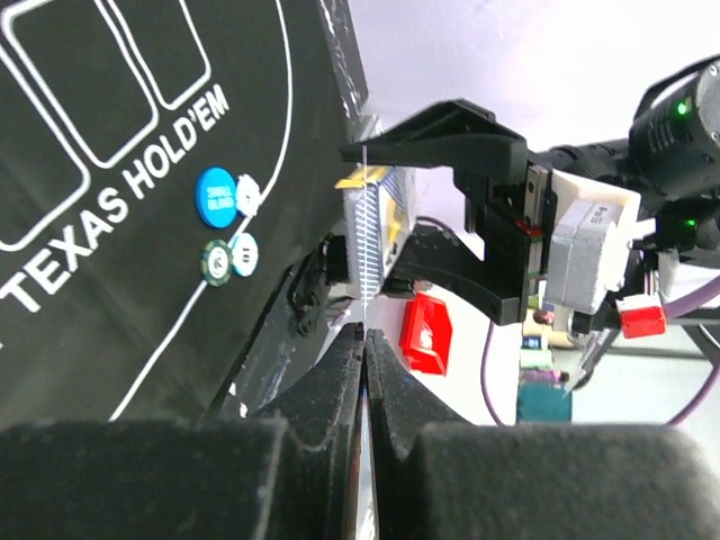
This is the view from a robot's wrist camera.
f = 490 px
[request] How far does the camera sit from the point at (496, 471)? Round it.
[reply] approximately 3 cm
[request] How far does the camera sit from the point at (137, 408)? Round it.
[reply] approximately 34 cm
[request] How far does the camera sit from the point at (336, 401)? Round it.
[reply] approximately 9 cm
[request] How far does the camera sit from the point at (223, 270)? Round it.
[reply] approximately 43 cm
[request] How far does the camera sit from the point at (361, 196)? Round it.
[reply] approximately 25 cm
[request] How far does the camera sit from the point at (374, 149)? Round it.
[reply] approximately 29 cm
